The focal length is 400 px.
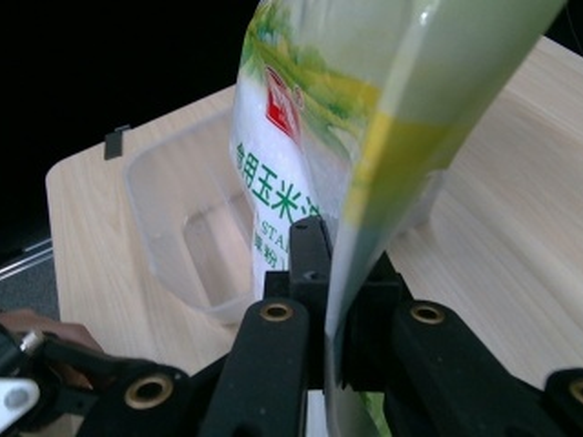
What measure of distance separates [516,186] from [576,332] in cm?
13.5

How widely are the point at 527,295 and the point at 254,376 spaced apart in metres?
0.31

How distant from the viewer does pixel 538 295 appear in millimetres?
300

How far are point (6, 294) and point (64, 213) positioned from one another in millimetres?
995

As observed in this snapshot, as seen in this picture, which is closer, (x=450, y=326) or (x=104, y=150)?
(x=450, y=326)

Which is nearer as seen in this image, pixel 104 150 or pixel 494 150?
pixel 494 150

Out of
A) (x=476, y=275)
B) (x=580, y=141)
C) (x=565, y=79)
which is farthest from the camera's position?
(x=565, y=79)

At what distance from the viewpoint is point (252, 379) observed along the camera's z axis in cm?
5.5

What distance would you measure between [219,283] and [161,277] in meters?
0.09

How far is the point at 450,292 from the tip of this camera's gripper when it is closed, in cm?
23.7

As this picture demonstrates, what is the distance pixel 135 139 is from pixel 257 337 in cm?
47.1

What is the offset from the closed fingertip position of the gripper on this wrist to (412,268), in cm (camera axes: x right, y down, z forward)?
(9.2, 3.5, 21.6)

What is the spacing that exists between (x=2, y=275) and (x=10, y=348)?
1.31m

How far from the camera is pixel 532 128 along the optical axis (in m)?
0.39

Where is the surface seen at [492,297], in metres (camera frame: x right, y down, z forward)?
(0.155, 0.061, 0.304)

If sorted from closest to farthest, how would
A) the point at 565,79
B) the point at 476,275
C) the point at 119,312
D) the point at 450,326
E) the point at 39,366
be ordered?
the point at 450,326
the point at 39,366
the point at 476,275
the point at 119,312
the point at 565,79

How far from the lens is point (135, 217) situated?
0.944ft

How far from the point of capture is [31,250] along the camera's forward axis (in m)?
1.22

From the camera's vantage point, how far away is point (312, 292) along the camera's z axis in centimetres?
7.8

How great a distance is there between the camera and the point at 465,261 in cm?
32.5

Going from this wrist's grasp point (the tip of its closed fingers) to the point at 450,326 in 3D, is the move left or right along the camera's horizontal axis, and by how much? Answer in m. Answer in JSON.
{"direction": "right", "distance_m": 0.019}

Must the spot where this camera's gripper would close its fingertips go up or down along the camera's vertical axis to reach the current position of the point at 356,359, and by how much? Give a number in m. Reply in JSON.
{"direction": "down", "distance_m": 0.021}

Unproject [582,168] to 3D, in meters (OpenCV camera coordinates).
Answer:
(0.264, -0.046, 0.358)

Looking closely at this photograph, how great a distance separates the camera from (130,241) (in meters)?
0.39

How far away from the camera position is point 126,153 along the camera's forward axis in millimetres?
467

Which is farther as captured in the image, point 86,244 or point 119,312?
point 86,244

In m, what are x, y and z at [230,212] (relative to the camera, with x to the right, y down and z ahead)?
(-0.060, -0.006, 0.392)
